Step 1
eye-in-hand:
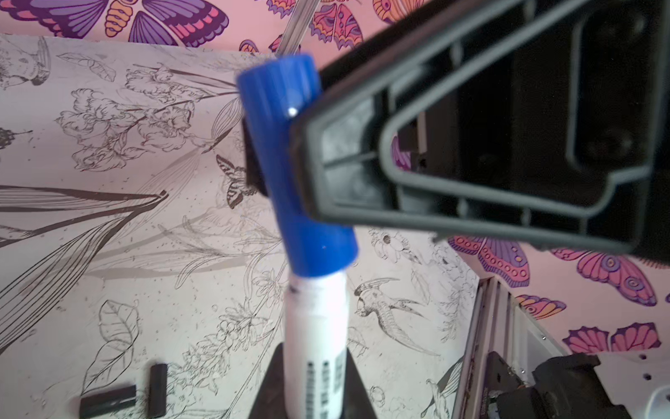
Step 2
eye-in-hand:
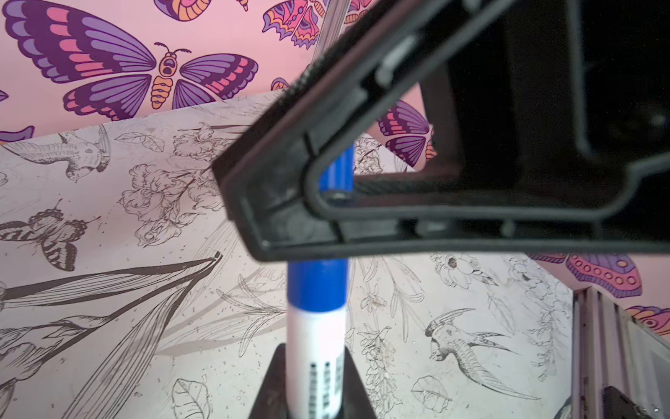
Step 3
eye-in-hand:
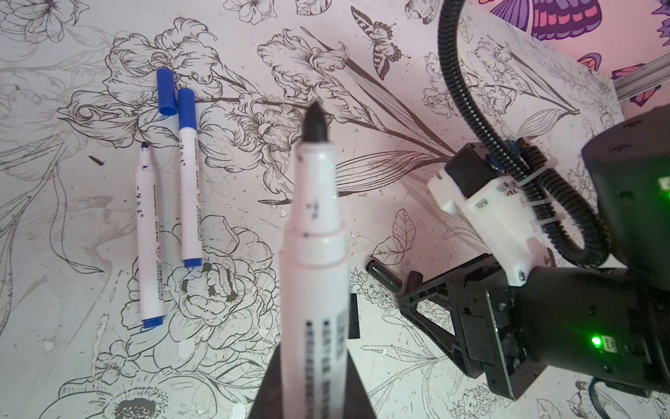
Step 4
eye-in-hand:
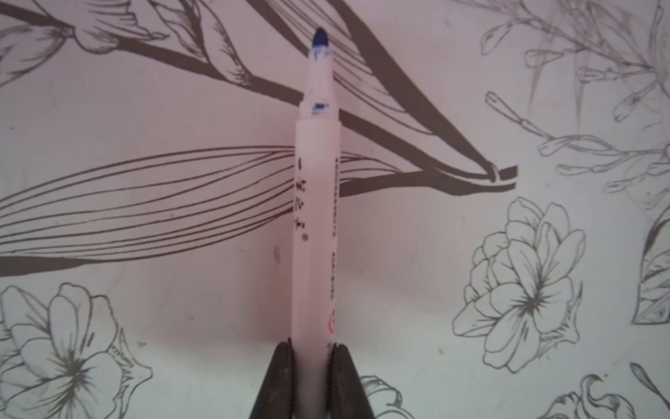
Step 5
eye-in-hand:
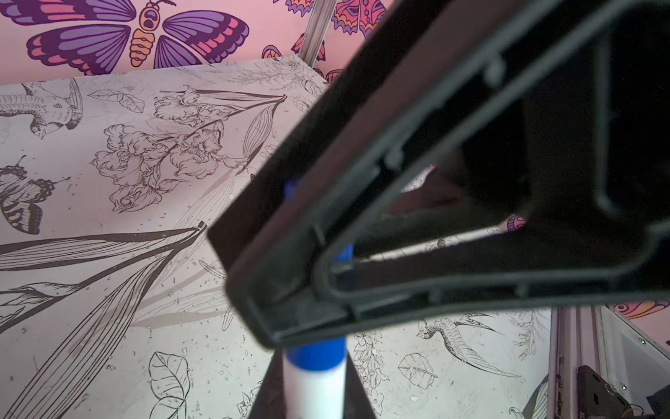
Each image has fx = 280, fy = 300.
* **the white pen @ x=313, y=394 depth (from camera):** 0.059 m
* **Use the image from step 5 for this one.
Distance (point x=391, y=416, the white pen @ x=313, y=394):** 0.281 m
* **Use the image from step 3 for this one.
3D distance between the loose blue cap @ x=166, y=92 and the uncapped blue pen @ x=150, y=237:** 0.110 m
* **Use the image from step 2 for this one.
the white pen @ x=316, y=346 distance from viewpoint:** 0.063 m
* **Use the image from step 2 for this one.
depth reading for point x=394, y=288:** 0.409 m
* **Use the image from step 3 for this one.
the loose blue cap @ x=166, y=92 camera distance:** 0.215 m
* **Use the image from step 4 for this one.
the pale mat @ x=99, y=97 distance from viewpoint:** 0.090 m
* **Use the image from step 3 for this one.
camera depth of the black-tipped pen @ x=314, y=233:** 0.054 m
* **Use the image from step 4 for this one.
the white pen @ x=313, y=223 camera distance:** 0.077 m
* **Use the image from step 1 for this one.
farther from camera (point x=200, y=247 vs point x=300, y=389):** Point x=200, y=247
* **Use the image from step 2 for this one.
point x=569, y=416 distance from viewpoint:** 0.389 m
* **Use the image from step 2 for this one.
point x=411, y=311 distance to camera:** 0.397 m
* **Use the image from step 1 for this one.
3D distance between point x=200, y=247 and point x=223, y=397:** 0.143 m
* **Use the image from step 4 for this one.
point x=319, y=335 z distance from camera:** 0.083 m
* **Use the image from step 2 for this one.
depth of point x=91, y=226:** 0.296 m
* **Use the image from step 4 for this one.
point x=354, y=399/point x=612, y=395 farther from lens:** Point x=612, y=395
